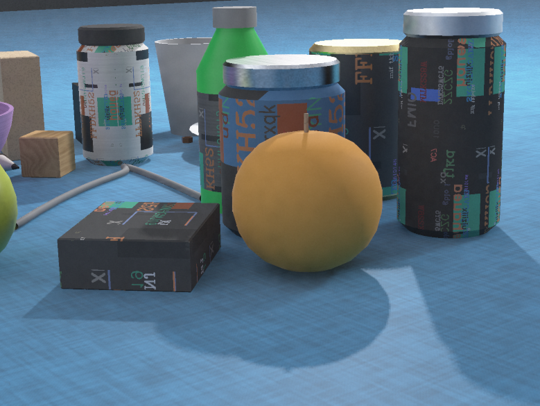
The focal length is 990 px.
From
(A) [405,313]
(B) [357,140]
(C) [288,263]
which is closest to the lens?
(A) [405,313]

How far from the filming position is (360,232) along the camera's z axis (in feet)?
1.721

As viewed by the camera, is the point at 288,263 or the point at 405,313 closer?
the point at 405,313

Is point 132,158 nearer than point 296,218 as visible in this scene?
No

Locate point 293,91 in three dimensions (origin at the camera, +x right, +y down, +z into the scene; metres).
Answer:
(0.014, -0.066, 0.586)

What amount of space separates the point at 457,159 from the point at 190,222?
166 millimetres

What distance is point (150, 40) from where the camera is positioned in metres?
2.211

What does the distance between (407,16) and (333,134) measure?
0.341 feet

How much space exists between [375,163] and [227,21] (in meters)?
0.143

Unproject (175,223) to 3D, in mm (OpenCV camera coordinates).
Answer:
(-52, 11, 547)

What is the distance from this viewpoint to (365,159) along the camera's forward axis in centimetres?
53.4

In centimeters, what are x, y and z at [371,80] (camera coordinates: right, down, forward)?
(7.0, -8.4, 68.1)

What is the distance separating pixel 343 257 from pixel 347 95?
18.7cm

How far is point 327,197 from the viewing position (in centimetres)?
51.0

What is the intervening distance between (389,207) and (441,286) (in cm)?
17.3

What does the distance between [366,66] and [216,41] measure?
10.4 cm

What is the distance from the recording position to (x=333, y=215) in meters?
0.512

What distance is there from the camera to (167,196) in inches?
28.90

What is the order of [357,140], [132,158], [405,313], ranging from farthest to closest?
[132,158] → [357,140] → [405,313]

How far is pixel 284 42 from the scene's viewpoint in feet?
6.838

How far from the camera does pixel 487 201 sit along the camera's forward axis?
1.985 feet

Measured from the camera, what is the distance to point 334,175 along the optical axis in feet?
1.685

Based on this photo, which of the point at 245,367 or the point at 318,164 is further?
the point at 318,164
